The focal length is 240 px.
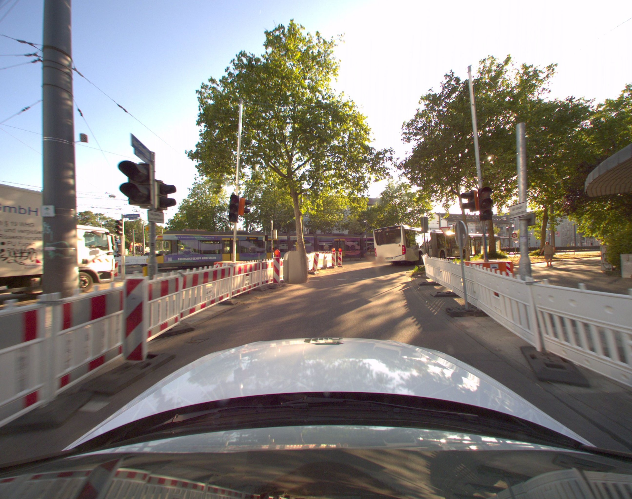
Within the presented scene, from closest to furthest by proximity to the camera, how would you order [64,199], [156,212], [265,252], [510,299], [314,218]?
[510,299] → [156,212] → [64,199] → [265,252] → [314,218]

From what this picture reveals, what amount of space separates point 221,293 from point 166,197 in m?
2.60

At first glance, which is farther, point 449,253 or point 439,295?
point 449,253

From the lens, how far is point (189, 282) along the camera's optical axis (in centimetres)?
465

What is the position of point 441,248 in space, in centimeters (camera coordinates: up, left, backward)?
(-8, -1220, -2379)

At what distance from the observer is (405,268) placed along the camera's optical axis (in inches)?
657

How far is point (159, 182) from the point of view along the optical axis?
4675 mm

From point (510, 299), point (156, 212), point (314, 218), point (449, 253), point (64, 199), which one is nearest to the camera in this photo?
point (510, 299)

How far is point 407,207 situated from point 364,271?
41568mm

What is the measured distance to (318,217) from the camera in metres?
47.2

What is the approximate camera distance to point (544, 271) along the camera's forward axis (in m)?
11.4

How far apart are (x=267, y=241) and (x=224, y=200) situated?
37.8 meters

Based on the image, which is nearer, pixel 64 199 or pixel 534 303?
pixel 534 303

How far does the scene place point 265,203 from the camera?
1705 inches

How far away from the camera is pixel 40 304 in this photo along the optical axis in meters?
6.79

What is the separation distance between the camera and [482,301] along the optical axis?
4989mm

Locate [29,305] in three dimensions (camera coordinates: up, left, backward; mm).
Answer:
(-1590, 8171, -6632)

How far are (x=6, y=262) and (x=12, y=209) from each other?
1487 millimetres

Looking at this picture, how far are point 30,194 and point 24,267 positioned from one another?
7.10 ft

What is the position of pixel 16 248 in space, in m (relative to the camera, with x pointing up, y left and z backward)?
(-0.02, 8.71, -6.77)

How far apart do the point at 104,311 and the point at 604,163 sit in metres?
10.3

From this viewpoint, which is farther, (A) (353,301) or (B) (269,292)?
(B) (269,292)

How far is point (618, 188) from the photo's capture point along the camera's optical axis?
25.7 feet
